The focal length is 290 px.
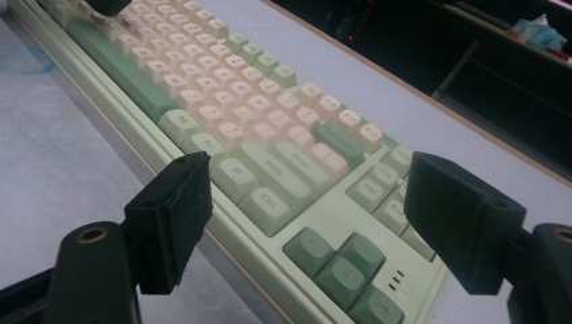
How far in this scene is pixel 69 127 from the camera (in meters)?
0.172

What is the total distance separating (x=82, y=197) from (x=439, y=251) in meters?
0.156

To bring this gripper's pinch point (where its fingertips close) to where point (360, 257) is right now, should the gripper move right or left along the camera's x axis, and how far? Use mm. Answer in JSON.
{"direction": "right", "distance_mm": 26}

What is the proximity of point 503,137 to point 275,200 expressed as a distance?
5.370 feet

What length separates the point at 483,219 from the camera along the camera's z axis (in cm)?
7.1

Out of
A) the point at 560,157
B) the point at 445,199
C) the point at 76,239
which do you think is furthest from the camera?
the point at 560,157

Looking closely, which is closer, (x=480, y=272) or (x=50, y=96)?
(x=480, y=272)

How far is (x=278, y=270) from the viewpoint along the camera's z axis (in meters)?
0.129

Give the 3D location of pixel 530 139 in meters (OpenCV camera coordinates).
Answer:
(1.126, -0.102, 1.334)

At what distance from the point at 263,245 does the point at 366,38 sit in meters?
1.802

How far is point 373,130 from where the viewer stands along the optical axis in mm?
209

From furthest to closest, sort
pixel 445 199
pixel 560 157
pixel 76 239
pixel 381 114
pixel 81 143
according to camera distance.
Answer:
pixel 560 157 > pixel 381 114 > pixel 81 143 > pixel 445 199 > pixel 76 239

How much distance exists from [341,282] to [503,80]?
158.8cm

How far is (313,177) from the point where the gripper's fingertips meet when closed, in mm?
52

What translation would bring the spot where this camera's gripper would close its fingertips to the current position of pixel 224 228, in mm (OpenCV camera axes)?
(-37, 25, 26)

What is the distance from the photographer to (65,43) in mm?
198

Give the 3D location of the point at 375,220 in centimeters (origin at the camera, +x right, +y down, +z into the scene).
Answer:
(5.0, 3.3, 16.3)

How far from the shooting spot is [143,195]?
2.77 inches

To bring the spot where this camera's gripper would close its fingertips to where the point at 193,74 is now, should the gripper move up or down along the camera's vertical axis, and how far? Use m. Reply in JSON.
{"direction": "up", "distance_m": 0.067}

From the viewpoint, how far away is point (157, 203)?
67 millimetres

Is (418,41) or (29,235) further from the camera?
(418,41)

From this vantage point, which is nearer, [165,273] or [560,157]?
[165,273]

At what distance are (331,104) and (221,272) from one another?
14.0 centimetres

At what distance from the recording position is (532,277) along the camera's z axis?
0.062m

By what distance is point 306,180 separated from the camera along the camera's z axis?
0.535 ft

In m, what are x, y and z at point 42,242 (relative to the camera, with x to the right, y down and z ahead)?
(-0.103, 0.034, 0.123)

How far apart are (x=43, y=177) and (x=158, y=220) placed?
121mm
